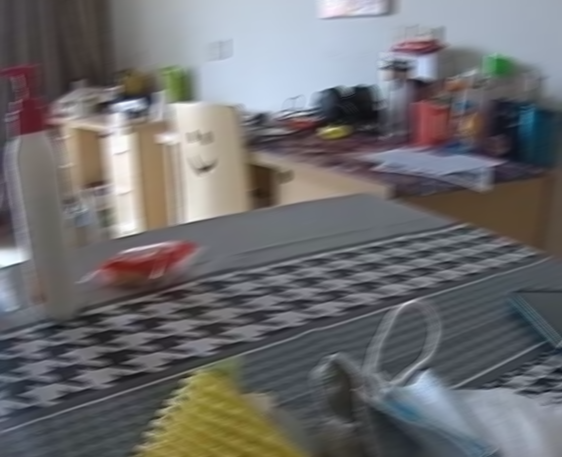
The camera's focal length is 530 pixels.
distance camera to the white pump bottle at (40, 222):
35.9 centimetres
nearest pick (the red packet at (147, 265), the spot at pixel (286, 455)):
The spot at pixel (286, 455)
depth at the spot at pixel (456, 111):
125.0 centimetres
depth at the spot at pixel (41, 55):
333.9 centimetres
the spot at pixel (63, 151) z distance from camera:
283.1 centimetres
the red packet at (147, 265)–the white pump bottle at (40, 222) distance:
10.5 centimetres
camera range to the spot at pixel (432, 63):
132.7 centimetres
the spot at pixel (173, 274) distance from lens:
43.0 centimetres
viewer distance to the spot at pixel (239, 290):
42.8 centimetres
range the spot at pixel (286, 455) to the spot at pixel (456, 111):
121.8 centimetres
